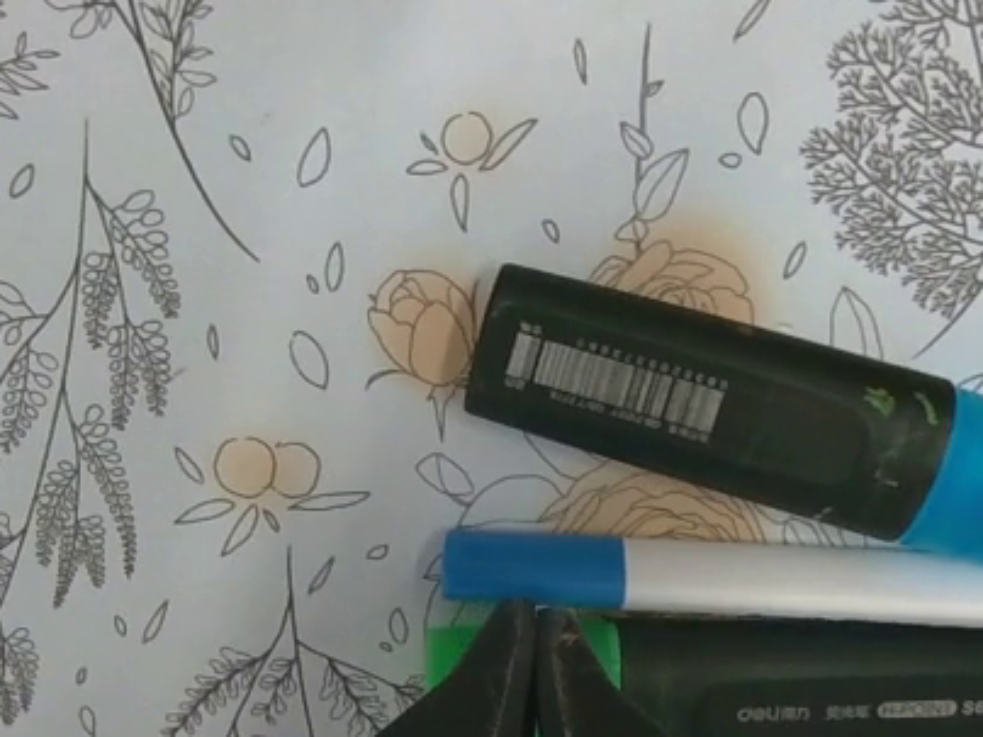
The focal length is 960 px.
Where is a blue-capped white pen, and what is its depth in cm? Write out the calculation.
Pixel: (587, 572)
Edge pixels: (797, 616), (801, 548)
Apparent size = sqrt((801 - 797)^2 + (616 - 548)^2) = 68 px
Real size: about 1.1 cm
Depth = focal length * real size / apparent size = 960 * 1.1 / 68 = 15.5 cm
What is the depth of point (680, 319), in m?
0.144
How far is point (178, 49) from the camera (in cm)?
14.0
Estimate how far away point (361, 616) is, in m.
0.168
